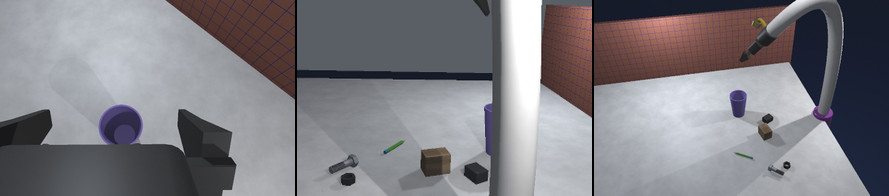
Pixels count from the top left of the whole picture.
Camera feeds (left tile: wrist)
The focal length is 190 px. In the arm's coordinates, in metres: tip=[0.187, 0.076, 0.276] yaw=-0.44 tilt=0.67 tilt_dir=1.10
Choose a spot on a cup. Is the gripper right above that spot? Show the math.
Cup: pixel (120, 125)
Going straight down, the gripper lands at: (130, 151)
Gap right in the picture ≈ -0.024 m
Gap up in the picture ≈ 0.061 m
Picture right, in the arm's axes = (cos(yaw), sin(yaw)) = (cos(-0.44), sin(-0.44)) = (0.905, -0.426)
Picture up, in the arm's axes = (-sin(yaw), cos(yaw)) = (0.426, 0.905)
Move = gap right × picture right + gap up × picture up = -0.024 × (0.905, -0.426) + 0.061 × (0.426, 0.905) = (0.004, 0.065) m
Goal = tip + move = (0.187, 0.076) + (0.004, 0.065) = (0.191, 0.141) m
Distance to move = √(0.004² + 0.065²) = 0.065 m
Lined up (within 0.02 m)? 0.065 ≥ 0.02, so no
